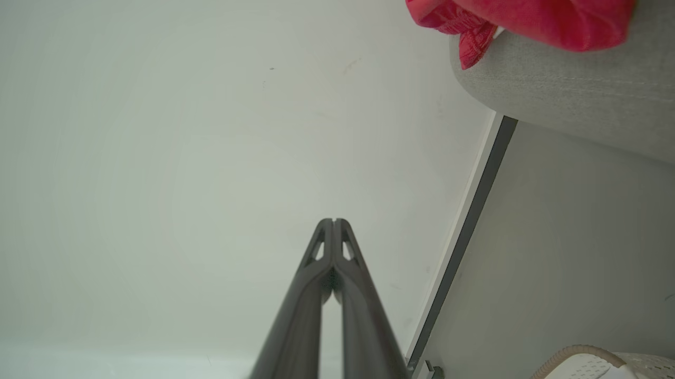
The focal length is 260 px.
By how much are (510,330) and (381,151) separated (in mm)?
539

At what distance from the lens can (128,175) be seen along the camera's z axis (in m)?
0.629

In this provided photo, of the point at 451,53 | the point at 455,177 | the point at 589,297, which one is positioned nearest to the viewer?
the point at 451,53

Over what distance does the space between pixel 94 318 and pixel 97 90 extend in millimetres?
775

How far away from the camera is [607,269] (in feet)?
1.340

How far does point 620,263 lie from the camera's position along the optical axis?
389mm

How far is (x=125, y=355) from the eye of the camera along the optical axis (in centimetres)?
94.8

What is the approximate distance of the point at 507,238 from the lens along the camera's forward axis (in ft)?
2.118

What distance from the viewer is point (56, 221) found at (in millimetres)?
670

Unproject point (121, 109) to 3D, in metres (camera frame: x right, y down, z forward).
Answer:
(-0.482, -0.228, 0.558)

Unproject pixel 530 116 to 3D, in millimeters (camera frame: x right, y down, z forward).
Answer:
(208, -101, 268)

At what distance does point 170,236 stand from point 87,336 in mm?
609

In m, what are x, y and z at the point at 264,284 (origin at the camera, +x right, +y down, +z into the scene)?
(-0.229, 0.235, 0.815)

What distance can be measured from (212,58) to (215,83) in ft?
0.159

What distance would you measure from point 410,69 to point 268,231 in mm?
537

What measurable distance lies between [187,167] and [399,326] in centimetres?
85.3

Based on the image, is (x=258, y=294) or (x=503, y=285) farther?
(x=258, y=294)

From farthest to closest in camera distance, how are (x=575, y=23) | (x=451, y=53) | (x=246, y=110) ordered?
(x=246, y=110) → (x=451, y=53) → (x=575, y=23)

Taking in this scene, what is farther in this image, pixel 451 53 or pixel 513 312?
pixel 513 312

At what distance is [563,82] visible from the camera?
0.597 feet

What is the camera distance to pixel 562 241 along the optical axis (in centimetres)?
49.6

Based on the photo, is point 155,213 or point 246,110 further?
point 155,213

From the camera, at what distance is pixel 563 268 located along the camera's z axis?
490mm
